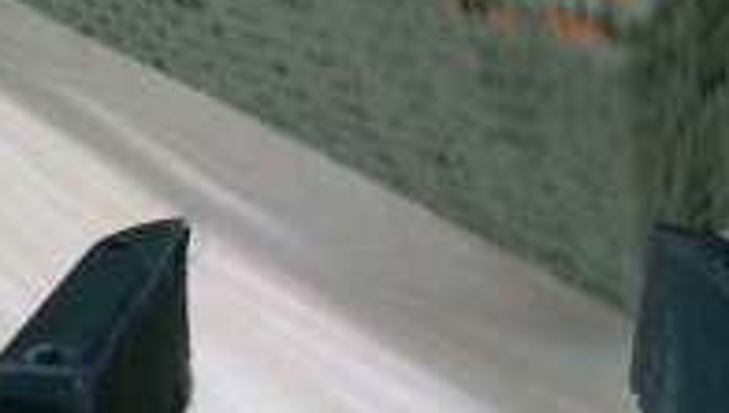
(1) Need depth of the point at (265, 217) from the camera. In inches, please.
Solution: 10.8
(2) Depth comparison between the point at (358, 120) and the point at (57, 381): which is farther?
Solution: point at (358, 120)
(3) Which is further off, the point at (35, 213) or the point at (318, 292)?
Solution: point at (35, 213)
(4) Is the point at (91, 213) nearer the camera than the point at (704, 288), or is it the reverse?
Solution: point at (704, 288)
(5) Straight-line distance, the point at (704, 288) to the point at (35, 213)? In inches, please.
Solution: 11.3
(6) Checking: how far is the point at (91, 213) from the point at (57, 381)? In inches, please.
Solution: 10.0
